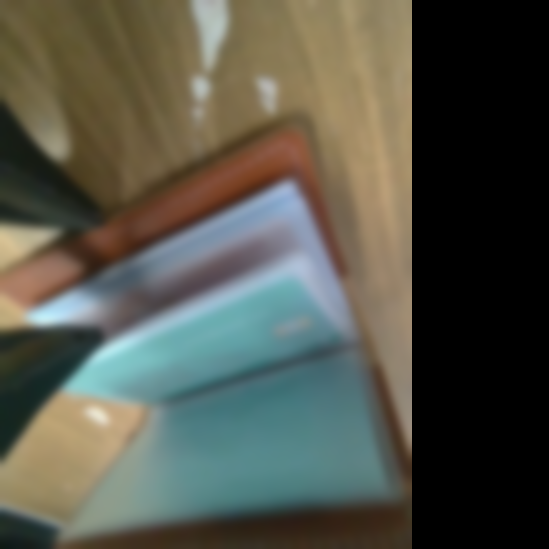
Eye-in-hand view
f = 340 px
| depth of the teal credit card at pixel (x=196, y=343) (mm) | 102 |
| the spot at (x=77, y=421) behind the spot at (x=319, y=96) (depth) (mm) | 95 |
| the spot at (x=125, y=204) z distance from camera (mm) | 97 |
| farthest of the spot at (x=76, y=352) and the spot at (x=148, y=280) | spot at (x=148, y=280) |
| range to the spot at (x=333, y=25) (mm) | 72 |
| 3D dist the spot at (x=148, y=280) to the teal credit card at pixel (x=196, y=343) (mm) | 24 |
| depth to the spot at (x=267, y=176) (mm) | 87 |
